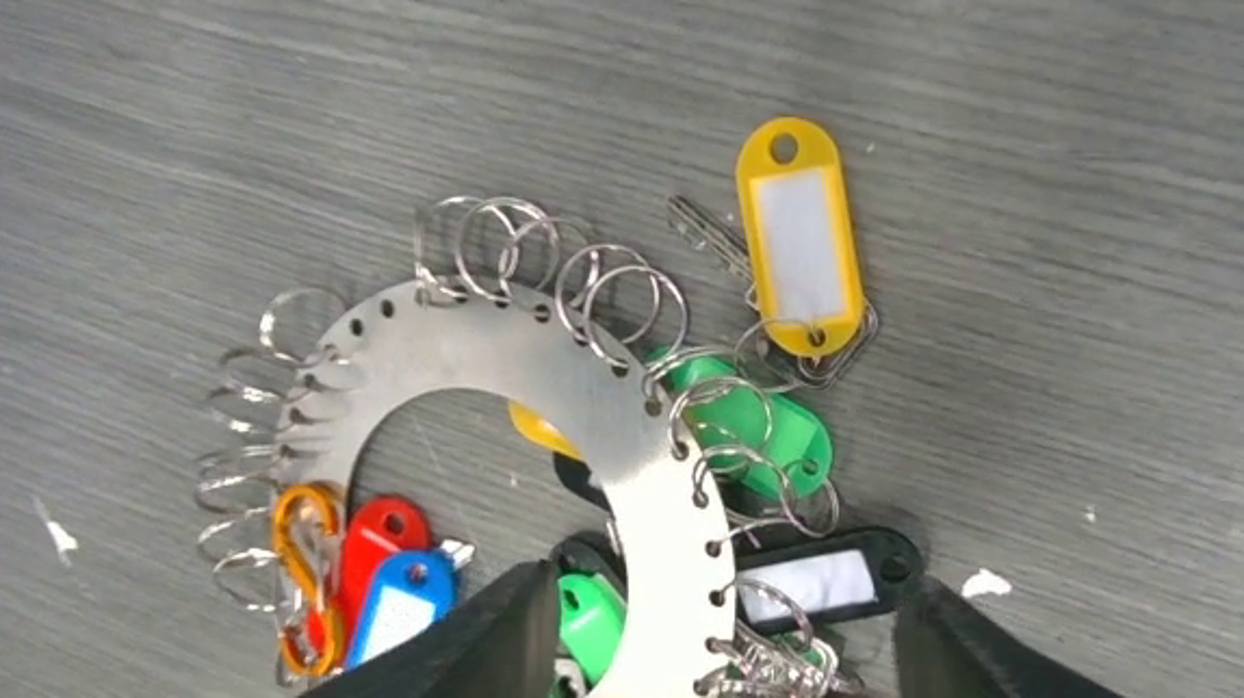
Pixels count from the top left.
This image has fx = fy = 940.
If this photo were flipped upside down, would the green tag seen at column 588, row 597 appear above the yellow key tag seen at column 794, row 191?
Options: yes | no
yes
If the green tag seen at column 588, row 597 were nudged slightly rightward in the image, would it get farther sideways from the yellow key tag seen at column 794, row 191?
Options: yes | no
no
On the horizontal interval spanning the centers of the yellow key tag seen at column 794, row 191 and the green tag seen at column 588, row 597, which end, right or left, is the yellow key tag seen at column 794, row 191 at?
Options: left | right
right
